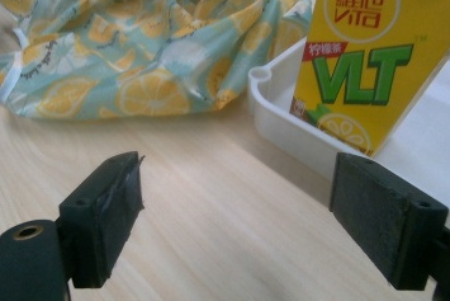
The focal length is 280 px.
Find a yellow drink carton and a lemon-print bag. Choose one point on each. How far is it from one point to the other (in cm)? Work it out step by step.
Yellow drink carton: pixel (383, 38), depth ≈ 13.2 cm
Lemon-print bag: pixel (122, 56), depth ≈ 28.1 cm
Gap in the image plane ≈ 17.8 cm
Depth gap = 28.1 - 13.2 = 14.9 cm
Straight-line distance = √(gap in the image plane² + depth gap²) = √(17.8² + 14.9²) = 23.2 cm
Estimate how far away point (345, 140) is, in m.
0.180
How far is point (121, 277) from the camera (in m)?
0.153
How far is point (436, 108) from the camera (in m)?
0.219
